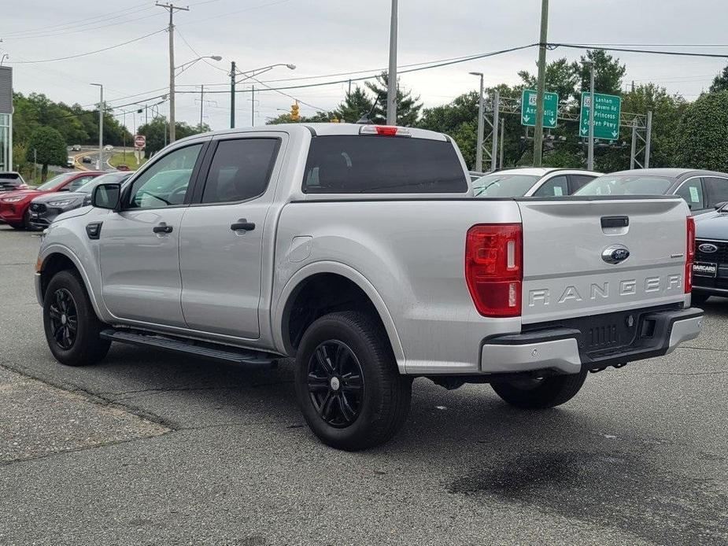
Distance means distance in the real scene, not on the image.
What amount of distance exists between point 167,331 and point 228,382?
684 mm

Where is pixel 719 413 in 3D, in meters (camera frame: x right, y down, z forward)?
(2.39, 0.94, 5.88)

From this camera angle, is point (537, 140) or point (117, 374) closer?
point (117, 374)

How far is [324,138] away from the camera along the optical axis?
18.6ft

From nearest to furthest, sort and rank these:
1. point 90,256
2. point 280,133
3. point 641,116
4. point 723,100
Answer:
point 280,133 → point 90,256 → point 723,100 → point 641,116

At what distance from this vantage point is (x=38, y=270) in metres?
7.36

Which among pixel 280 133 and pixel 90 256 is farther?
pixel 90 256

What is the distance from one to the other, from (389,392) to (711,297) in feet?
29.3

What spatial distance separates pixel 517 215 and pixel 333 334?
128 cm

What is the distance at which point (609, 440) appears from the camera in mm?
5223

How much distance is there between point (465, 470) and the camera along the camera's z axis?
15.2 feet

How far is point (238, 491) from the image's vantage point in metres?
4.25

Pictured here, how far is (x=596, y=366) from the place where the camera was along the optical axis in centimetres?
459

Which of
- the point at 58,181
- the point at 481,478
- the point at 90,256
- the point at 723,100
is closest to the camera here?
the point at 481,478

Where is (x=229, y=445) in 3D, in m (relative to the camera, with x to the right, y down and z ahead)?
(-0.77, 0.99, 5.00)

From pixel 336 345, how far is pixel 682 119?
4401 cm

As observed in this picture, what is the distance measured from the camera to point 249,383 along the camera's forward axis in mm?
6648

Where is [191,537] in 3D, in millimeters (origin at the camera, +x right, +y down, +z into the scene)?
(-731, 1123, 3709)

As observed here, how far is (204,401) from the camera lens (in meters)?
6.03

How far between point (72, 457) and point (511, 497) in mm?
2359

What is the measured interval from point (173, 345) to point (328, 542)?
2.70 m

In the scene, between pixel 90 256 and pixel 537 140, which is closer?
pixel 90 256

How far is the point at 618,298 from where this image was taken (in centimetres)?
474
